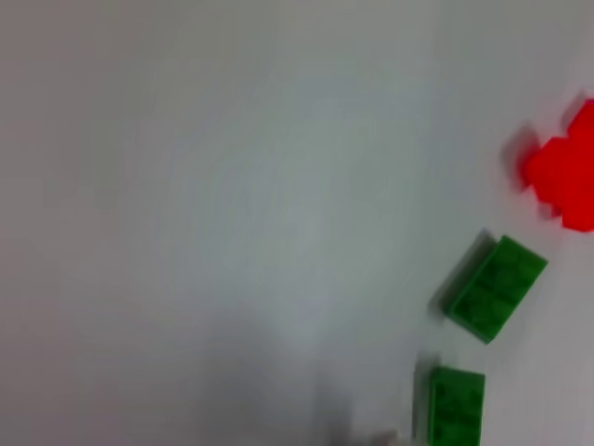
Could you tell me the width of the green block near (496, 290)?
=> approximately 1.6 cm
Figure out the length of the green block near (496, 290).
=> approximately 3.2 cm
What's the camera depth reading for the green block near (496, 290)?
=> approximately 17.9 cm
